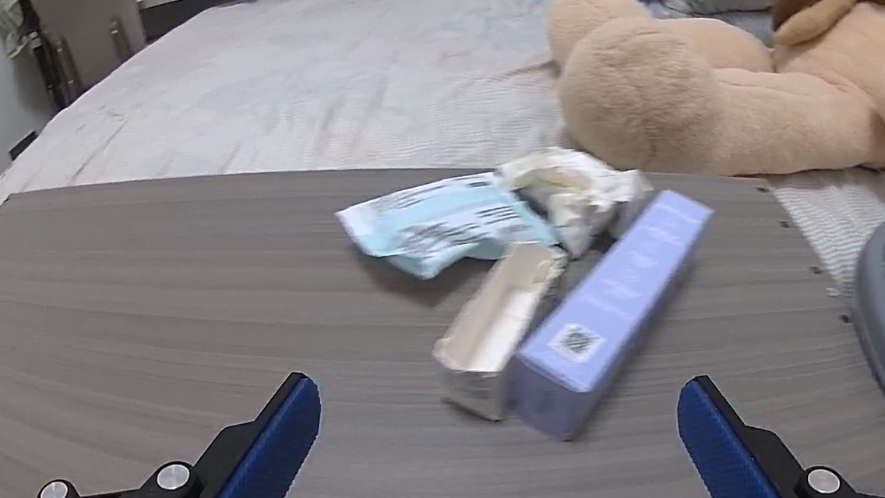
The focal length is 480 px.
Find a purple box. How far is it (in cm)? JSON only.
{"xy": [566, 365], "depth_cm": 17.7}
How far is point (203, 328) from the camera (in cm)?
22.7
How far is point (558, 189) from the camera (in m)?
0.29
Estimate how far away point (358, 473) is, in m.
0.18
